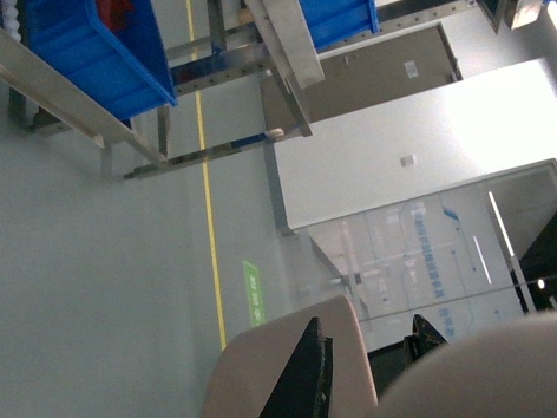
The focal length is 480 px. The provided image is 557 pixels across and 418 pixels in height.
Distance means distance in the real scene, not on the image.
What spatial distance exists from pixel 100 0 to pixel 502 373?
4.723ft

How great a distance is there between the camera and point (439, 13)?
1.214 m

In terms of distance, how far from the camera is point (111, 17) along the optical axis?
4.451ft

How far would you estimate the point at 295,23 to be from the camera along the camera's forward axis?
3.258ft

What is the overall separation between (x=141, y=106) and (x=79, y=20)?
0.932 feet

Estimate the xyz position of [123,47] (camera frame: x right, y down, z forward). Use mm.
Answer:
(-340, -357, 1079)

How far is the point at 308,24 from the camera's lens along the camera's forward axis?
3.395 ft

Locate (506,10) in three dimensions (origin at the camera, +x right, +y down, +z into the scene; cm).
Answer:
(55.6, -48.7, 110.5)

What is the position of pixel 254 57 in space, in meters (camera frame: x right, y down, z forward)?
(-0.063, -0.410, 1.291)

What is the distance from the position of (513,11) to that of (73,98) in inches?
42.03

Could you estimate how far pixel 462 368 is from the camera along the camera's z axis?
0.224 ft

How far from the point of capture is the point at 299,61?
109.7cm

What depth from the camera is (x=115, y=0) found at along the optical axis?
1359 mm

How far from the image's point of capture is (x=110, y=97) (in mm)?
1200

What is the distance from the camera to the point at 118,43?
1071 millimetres
